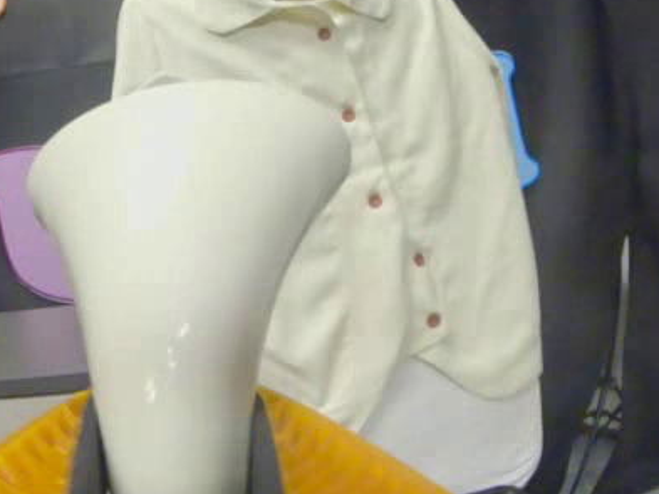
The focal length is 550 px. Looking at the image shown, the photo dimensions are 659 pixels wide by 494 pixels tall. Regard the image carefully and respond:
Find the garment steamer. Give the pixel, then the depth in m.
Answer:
(186, 285), 0.126 m

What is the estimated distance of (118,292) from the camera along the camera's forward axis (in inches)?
4.92

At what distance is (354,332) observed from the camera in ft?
1.70

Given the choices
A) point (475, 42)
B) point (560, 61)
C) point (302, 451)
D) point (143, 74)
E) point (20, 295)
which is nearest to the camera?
point (302, 451)

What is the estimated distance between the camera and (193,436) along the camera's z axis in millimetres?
117

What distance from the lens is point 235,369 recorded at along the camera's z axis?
0.13 meters

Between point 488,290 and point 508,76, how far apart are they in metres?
0.62

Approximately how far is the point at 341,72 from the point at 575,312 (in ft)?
2.64

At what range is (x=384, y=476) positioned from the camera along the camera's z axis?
0.348 ft

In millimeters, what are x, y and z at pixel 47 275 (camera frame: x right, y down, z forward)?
(-424, 62, 764)

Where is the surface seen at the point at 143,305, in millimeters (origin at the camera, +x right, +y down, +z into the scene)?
(-43, 17, 123)

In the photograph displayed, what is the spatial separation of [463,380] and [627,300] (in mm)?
821

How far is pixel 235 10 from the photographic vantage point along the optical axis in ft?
1.61

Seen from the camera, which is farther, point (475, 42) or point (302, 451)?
point (475, 42)

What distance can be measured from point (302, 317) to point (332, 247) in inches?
3.14

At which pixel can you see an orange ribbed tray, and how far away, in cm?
(344, 469), 10.8 cm

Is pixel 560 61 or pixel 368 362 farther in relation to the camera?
pixel 560 61

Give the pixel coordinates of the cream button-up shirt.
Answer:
(386, 169)

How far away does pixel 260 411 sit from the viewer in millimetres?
132

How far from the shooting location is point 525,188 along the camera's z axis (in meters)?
1.01
